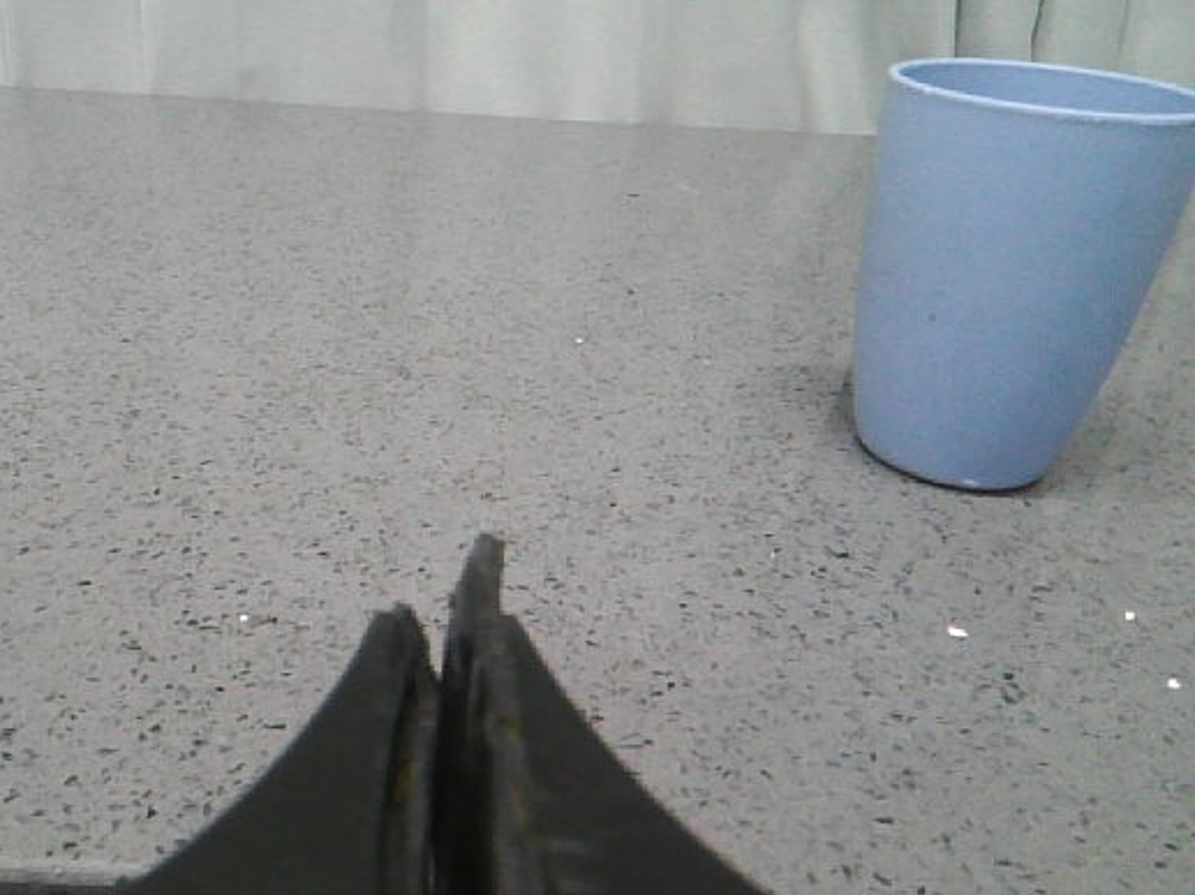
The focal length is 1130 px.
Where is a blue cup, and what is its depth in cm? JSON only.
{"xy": [1006, 271], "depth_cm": 28.3}
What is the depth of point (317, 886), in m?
0.06
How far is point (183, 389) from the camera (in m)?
0.35
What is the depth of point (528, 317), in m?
0.43
